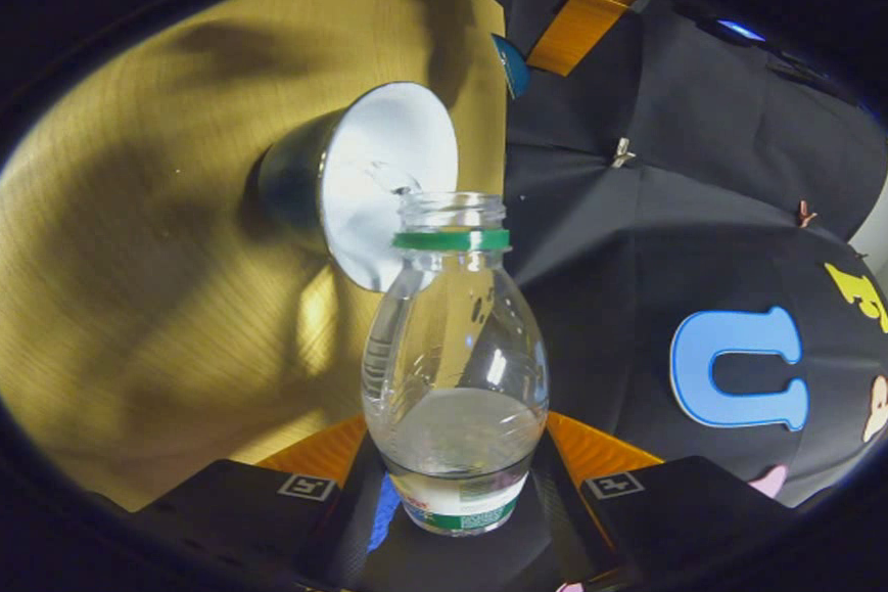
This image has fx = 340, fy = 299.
Query: How far is the bottle at (457, 379) from me, looking through this camera in mm? Tell me briefly.
Result: About 94 millimeters from the camera.
Query: Across, is the bottle at (457, 379) bigger than 42 millimeters? Yes or no?
Result: Yes
